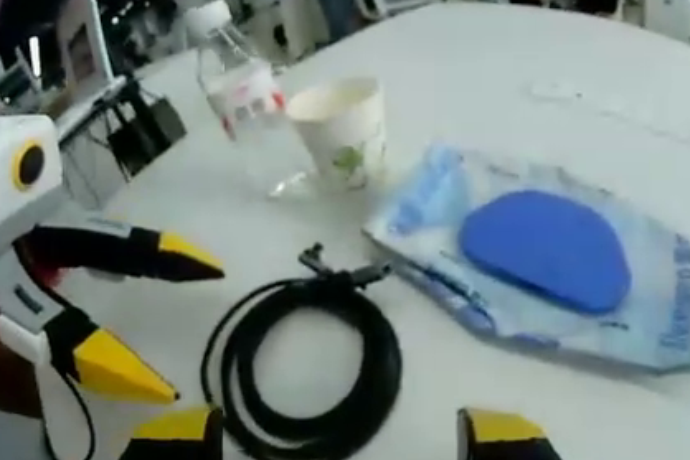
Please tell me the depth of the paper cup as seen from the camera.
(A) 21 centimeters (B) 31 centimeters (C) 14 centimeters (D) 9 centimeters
A
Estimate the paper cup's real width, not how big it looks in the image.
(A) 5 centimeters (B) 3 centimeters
A
